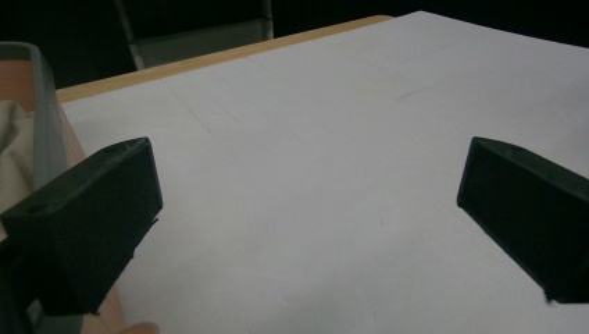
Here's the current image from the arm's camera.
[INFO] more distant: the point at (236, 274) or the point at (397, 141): the point at (397, 141)
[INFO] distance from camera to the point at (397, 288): 15.8 cm
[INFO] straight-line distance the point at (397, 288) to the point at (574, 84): 36.4 cm
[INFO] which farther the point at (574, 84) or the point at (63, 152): the point at (574, 84)
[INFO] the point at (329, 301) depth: 15.3 cm
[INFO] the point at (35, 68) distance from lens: 16.8 cm
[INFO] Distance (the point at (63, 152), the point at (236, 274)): 10.1 cm
